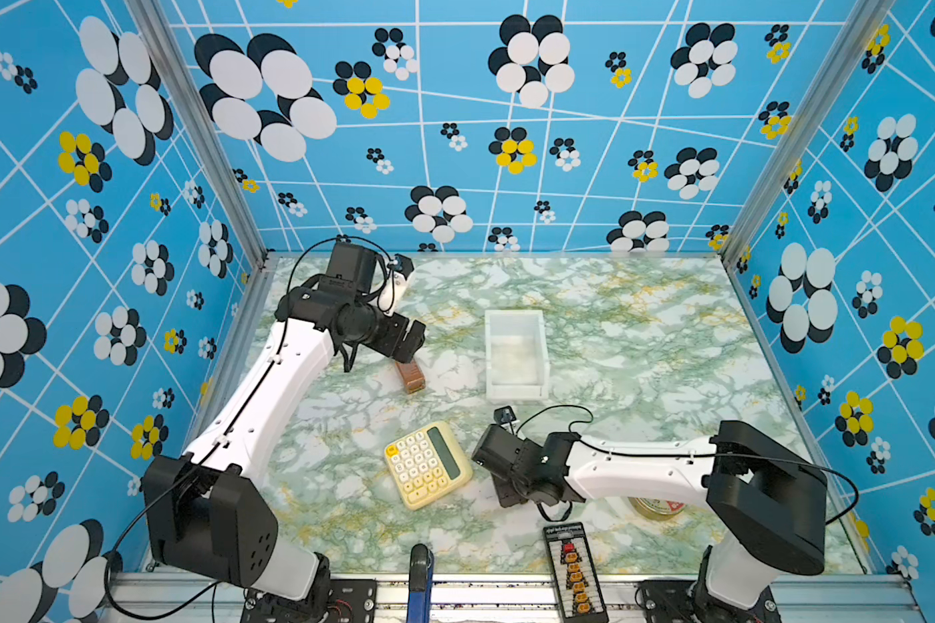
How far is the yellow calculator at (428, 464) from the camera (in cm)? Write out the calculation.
Endpoints: (395, 480), (461, 447)
True size ≈ 12.9 cm
Size in pixels = sqrt((461 - 395)^2 + (480 - 447)^2) = 74 px
Focal length ≈ 490 px
Distance from the camera = focal length * true size / size in pixels = 490 * 12.9 / 74 = 85.4 cm
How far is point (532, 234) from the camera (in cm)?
122.5
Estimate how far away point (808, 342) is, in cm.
98.8
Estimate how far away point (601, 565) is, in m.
0.79
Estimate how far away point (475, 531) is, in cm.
82.3
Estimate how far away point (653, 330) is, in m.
1.08
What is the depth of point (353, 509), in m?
0.85
